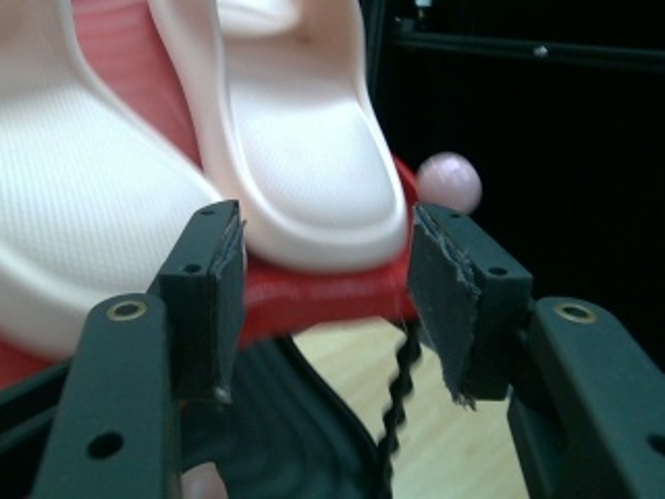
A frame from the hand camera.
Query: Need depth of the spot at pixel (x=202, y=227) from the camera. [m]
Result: Looks like 0.096 m.
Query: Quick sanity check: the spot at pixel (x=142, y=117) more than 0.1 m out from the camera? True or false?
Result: true
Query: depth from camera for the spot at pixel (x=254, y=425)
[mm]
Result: Around 345 mm.
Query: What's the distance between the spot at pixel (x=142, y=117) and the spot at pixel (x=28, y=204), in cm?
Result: My estimate is 10.1 cm.
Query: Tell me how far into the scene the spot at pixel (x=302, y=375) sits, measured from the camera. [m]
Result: 0.386 m or so.
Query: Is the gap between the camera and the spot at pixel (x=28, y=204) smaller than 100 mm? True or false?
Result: false
